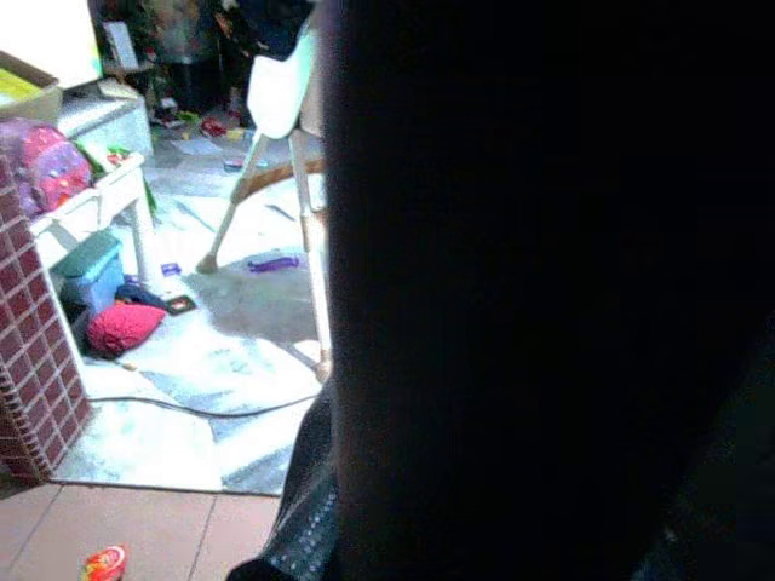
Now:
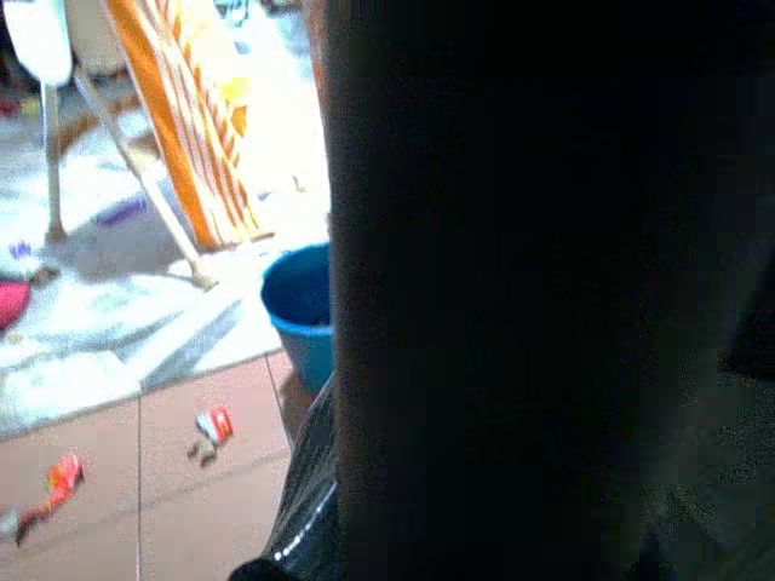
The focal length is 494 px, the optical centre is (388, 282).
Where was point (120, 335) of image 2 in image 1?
[224, 406]
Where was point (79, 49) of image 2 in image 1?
[304, 116]
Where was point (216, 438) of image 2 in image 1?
out of view
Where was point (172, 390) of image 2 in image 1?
[252, 505]
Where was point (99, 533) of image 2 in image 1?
out of view
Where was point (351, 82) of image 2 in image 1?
moved
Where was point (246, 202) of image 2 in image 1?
hidden
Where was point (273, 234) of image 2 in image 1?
hidden
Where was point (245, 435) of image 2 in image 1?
out of view
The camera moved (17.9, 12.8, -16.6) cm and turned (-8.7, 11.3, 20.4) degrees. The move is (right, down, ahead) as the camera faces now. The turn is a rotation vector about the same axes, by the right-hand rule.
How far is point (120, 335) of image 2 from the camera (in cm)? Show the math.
Same point in image 1: (224, 406)
Lens distortion: small
With the camera's turn undone = (224, 406) rotated by (8.7, -11.3, -20.4) degrees = (162, 405)
Disparity in y = 405 − 335 = 70 px
Pixels from centre = 405 − 282 = 123 px
Depth = (focal length × move down − pixels from centre × move ahead) ÷ disparity = (494 × 12.8 − 123 × (-16.6)) ÷ 70 = (6323.2 − (-2041.8)) ÷ 70 = 8365 ÷ 70 = 119.5 cm
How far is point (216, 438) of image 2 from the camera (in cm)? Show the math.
Same point in image 1: out of view, so can't triangulate
Depth by eye ≈ 94.8 cm
